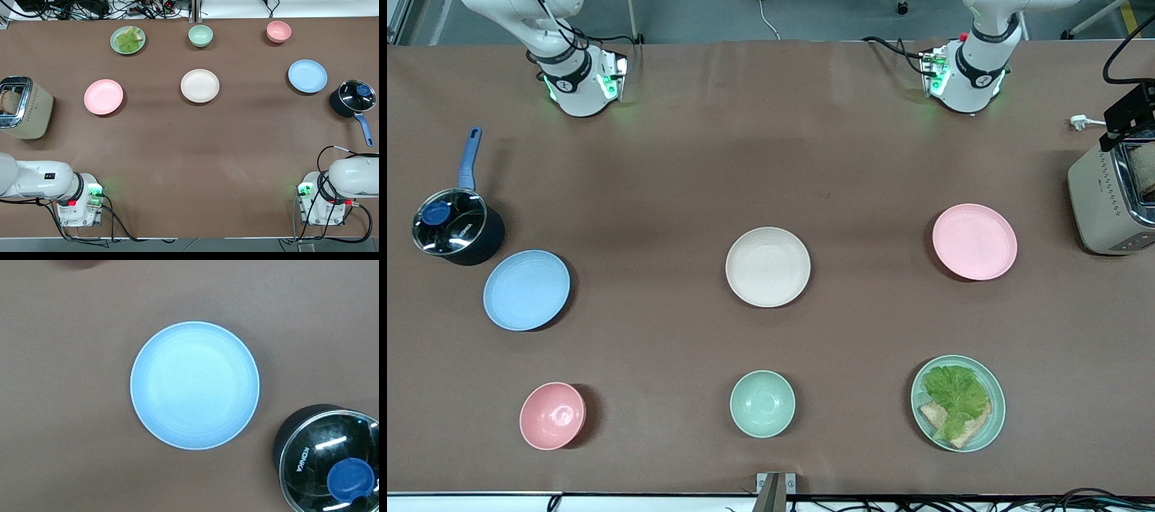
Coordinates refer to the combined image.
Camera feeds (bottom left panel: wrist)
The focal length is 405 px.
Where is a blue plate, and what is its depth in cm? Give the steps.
Location: (196, 386)
Edges: (129, 386), (259, 386)
Apparent size = 259 - 129 = 130 px
Physical size ~ 20.1 cm
Distance = focal length * physical size / apparent size = 405 * 20.1 / 130 = 62.6 cm
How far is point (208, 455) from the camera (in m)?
0.649
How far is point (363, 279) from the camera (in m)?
0.625
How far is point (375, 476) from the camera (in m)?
0.536
